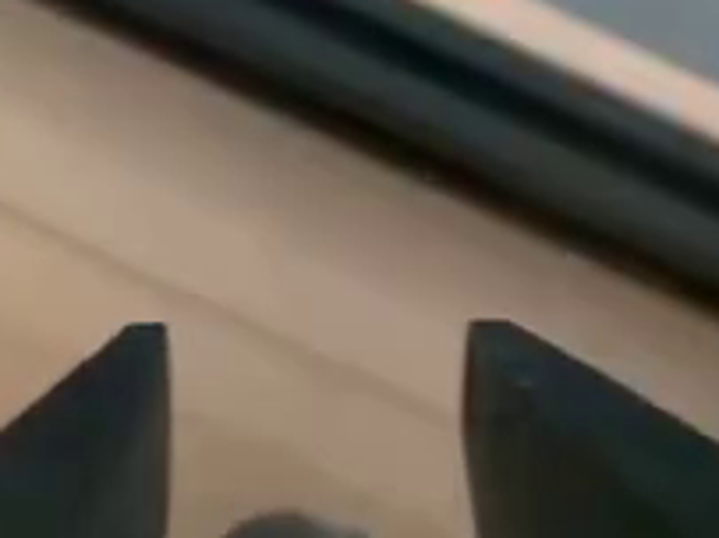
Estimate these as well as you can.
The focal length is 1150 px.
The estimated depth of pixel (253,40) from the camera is 18 centimetres.
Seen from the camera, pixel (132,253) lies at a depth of 18 centimetres.
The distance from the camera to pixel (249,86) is 19 centimetres.
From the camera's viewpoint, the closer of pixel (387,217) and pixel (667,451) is pixel (667,451).
